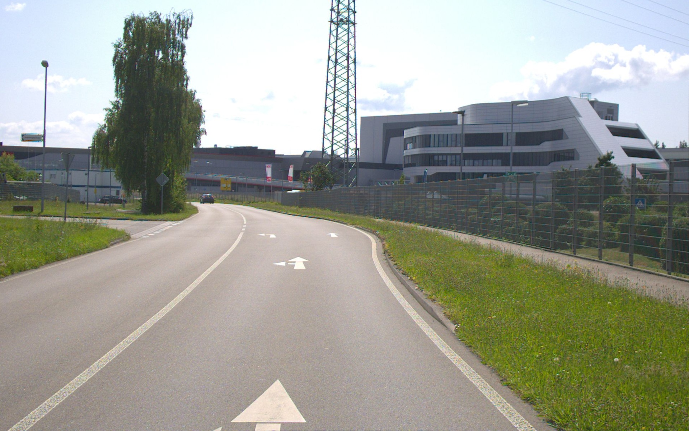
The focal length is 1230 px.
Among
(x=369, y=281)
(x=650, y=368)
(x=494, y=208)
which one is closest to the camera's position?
(x=650, y=368)

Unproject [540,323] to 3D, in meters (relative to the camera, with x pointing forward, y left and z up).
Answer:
(13.37, -2.16, -1.22)

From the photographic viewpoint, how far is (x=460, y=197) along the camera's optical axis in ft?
172

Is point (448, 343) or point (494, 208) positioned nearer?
point (448, 343)

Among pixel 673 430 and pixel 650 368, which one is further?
pixel 650 368

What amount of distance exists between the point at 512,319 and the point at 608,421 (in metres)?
6.01

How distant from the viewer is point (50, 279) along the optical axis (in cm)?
2204

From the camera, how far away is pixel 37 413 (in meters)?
8.66

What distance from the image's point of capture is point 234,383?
1009 centimetres

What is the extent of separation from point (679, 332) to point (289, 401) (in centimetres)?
514

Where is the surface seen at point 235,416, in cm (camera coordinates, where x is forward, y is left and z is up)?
(861, 75, -143)

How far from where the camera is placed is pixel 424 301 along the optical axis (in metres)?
17.8

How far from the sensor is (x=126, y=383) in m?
10.0

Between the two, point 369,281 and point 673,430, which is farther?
point 369,281

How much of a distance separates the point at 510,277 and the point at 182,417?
11.6m

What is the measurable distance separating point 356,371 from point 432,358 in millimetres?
1176

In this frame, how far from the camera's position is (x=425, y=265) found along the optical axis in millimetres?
22892

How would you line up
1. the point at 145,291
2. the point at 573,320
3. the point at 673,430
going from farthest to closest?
the point at 145,291, the point at 573,320, the point at 673,430

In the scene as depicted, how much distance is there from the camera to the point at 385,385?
396 inches

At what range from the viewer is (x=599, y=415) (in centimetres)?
821

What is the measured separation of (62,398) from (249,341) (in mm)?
3922

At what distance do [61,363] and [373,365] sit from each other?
9.34ft

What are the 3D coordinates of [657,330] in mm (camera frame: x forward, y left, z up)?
(12773, -3275, -1228)
